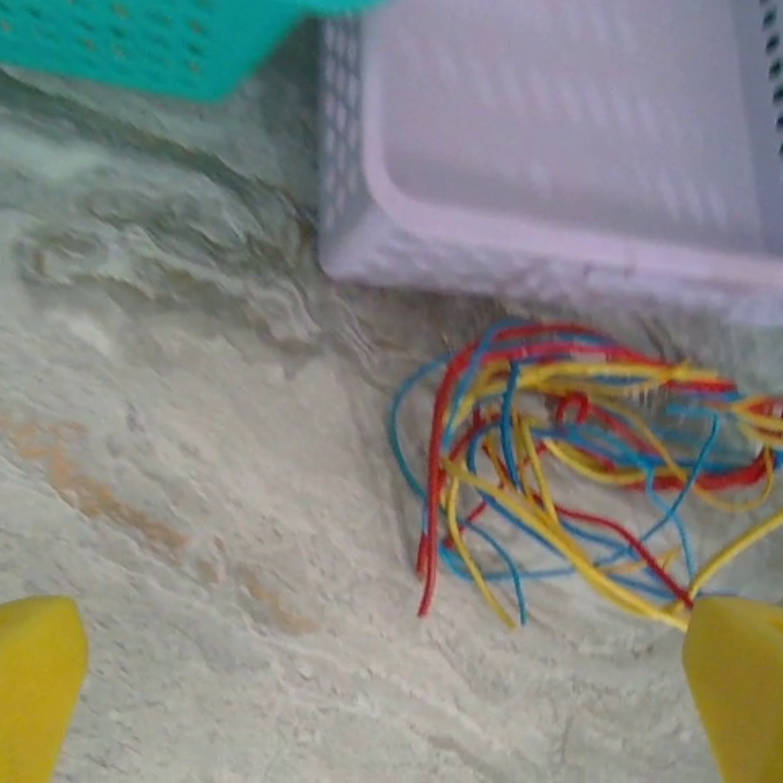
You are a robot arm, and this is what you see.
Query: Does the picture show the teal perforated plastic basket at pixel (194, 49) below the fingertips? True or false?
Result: false
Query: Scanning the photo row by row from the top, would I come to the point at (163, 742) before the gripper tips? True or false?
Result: false
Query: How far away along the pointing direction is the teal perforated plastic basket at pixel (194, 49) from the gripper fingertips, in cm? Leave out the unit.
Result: 14.7
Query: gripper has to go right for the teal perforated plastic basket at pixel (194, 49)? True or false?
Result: false
